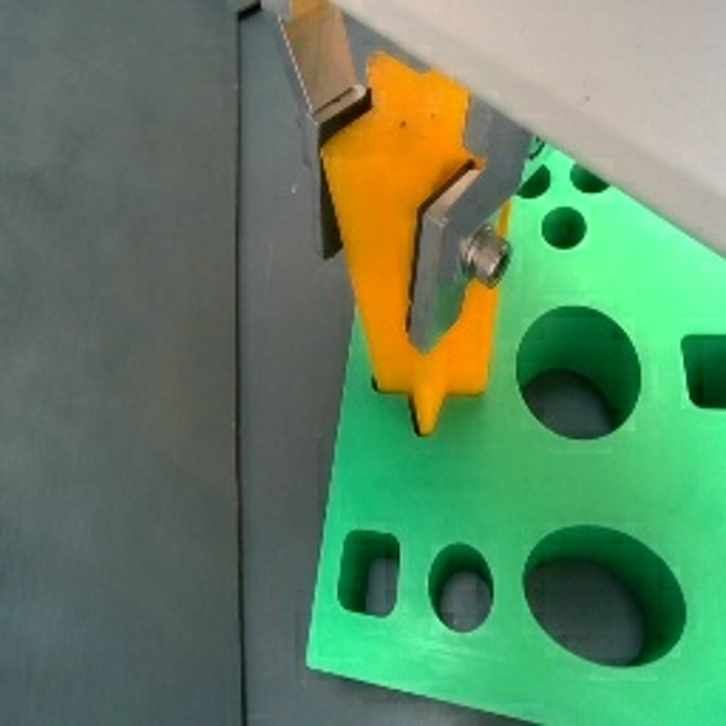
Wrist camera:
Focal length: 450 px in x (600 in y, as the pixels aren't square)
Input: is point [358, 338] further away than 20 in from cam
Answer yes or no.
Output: no
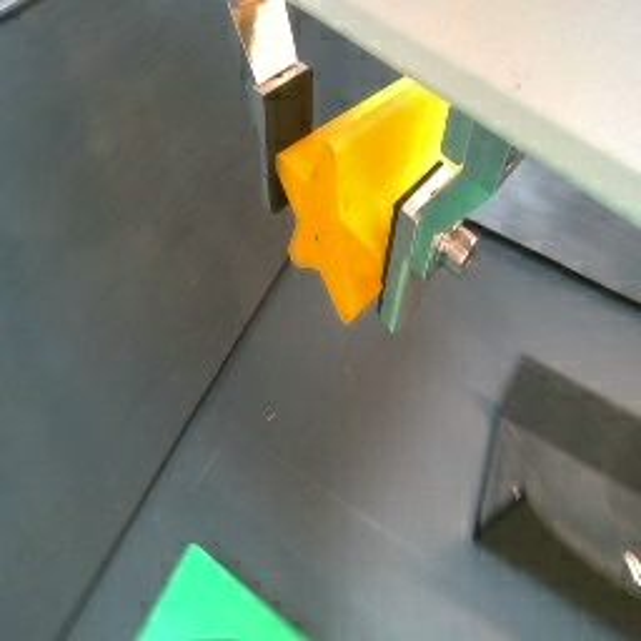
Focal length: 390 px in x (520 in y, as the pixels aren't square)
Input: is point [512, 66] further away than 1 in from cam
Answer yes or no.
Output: yes
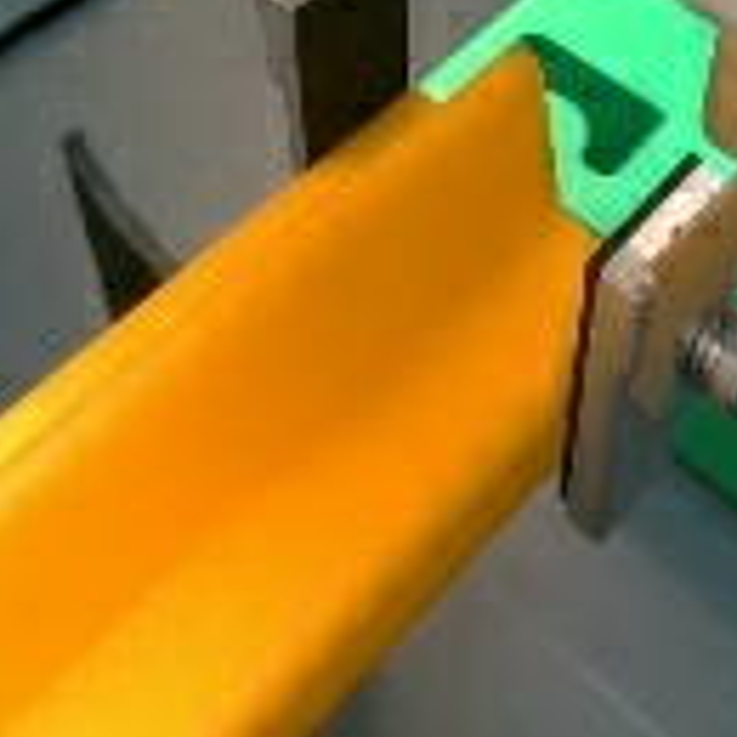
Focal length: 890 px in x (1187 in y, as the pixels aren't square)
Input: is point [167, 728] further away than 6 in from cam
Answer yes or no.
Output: no
